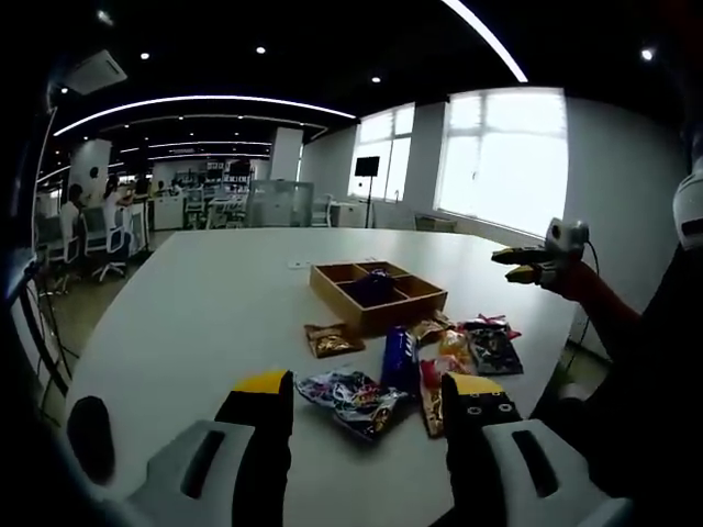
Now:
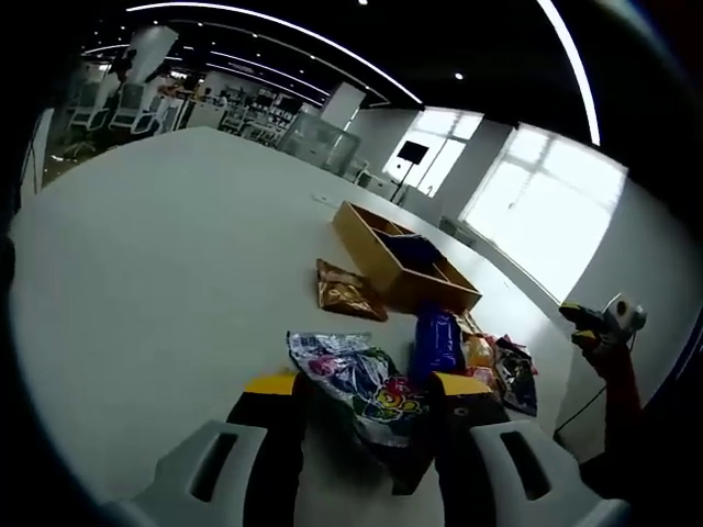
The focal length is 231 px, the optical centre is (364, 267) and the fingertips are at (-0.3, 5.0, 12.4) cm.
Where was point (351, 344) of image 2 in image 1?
[336, 375]
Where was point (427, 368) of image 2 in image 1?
[389, 372]
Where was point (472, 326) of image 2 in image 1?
[443, 322]
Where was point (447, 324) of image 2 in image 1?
[401, 338]
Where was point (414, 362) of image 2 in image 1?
[384, 372]
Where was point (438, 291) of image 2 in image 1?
[403, 309]
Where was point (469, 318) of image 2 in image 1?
[439, 316]
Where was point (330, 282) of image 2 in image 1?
[317, 339]
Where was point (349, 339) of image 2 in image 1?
[334, 372]
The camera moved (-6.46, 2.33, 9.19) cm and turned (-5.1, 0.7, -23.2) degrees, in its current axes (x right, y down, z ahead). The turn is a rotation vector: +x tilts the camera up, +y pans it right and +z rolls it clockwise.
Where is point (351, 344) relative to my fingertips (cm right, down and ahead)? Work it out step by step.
In image 1: (336, 375)
Lens distortion: too large to triangulate
Estimated depth ~ 13.6 cm
Right of the camera ~ -0.8 cm
Down from the camera ~ 4.7 cm
From the fingertips = (right, down, depth) - fingertips = (-0.8, 4.7, 13.6) - (-0.3, 5.0, 12.4) = (-0.5, -0.3, 1.2) cm
Between the fingers? maybe
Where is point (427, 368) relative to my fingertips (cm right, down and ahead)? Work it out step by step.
In image 1: (389, 372)
Lens distortion: too large to triangulate
Estimated depth ~ 14.6 cm
Right of the camera ~ 4.4 cm
Down from the camera ~ 7.1 cm
From the fingertips = (right, down, depth) - fingertips = (4.4, 7.1, 14.6) - (-0.3, 5.0, 12.4) = (4.7, 2.1, 2.2) cm
Between the fingers? no
